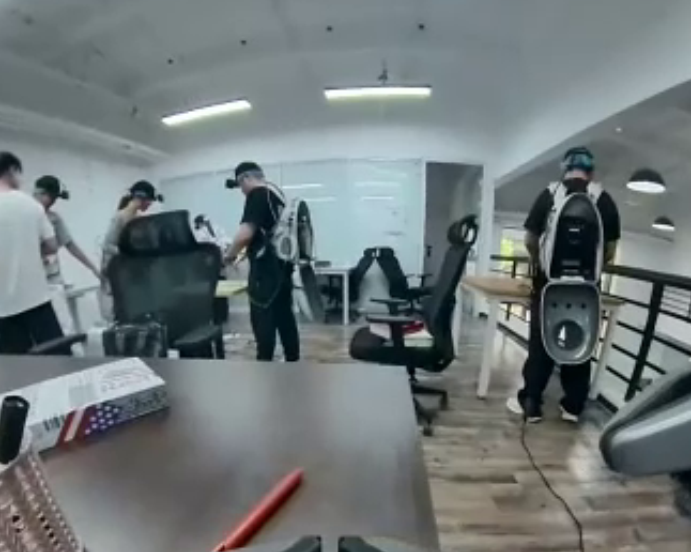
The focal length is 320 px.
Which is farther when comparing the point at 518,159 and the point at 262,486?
the point at 518,159

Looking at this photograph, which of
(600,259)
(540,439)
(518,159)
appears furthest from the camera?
(518,159)

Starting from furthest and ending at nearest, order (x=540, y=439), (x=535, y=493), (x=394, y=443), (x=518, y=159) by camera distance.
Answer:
(x=518, y=159) > (x=540, y=439) > (x=535, y=493) > (x=394, y=443)

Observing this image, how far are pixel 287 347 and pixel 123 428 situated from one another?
6.756 feet

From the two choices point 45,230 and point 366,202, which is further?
point 366,202

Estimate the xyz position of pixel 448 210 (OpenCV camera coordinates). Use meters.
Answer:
(1.527, -1.020, 4.955)

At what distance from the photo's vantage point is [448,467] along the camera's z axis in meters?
1.271

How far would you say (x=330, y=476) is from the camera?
0.254m

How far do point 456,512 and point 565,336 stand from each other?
0.975 meters

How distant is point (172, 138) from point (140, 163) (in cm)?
68.1

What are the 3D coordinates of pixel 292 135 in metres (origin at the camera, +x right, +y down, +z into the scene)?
(-0.768, -2.115, 4.908)

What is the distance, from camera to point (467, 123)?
4.564 m

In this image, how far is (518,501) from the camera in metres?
1.022

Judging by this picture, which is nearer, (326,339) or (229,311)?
(326,339)

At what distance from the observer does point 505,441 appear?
1484 millimetres

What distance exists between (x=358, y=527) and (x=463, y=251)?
163.3 centimetres

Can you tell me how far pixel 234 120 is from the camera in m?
4.927

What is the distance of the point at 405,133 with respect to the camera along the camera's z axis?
4718 millimetres

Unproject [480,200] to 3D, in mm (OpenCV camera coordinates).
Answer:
(1925, -1161, 4697)

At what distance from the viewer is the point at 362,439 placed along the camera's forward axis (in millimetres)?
315

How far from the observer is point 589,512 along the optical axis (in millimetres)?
917

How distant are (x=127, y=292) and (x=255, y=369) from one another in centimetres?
101.5

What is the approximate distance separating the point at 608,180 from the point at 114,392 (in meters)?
5.220
